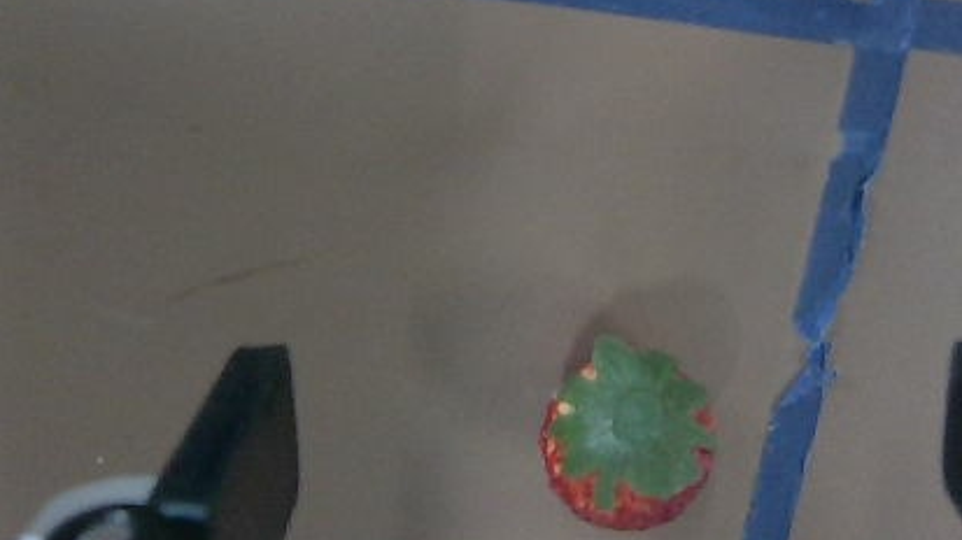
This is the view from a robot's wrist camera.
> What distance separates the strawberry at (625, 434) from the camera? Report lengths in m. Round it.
0.18 m
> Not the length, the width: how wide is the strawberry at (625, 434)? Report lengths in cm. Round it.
3 cm
